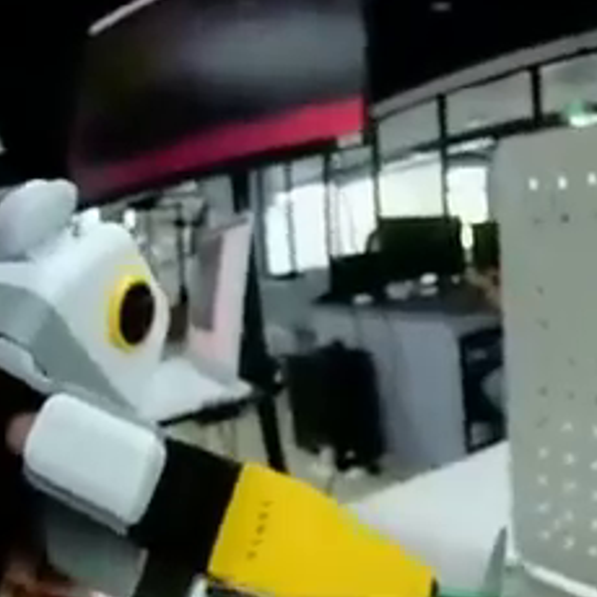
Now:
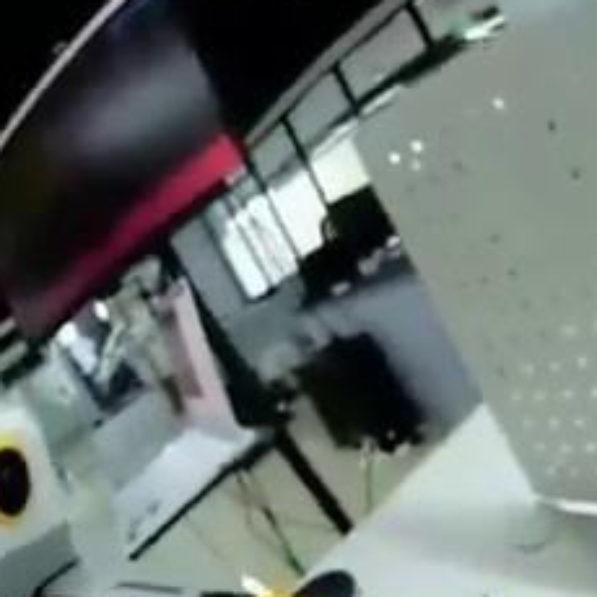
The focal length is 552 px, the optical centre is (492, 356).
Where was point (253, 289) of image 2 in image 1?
[275, 266]
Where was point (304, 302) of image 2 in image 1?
[323, 297]
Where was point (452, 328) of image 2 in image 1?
[511, 363]
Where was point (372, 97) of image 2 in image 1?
[462, 140]
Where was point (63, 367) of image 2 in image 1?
hidden
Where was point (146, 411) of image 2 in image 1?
hidden
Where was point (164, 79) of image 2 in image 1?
[324, 21]
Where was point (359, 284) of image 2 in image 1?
[382, 303]
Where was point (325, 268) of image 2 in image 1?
[355, 276]
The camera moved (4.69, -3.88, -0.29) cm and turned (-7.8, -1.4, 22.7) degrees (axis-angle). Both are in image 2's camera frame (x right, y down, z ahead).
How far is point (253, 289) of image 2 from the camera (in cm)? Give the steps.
Match in image 1: (275, 266)
Lens distortion: too large to triangulate
Estimated depth ~ 491.9 cm
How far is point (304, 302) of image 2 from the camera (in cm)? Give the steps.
Match in image 1: (323, 297)
Lens distortion: too large to triangulate
Estimated depth ~ 302.7 cm
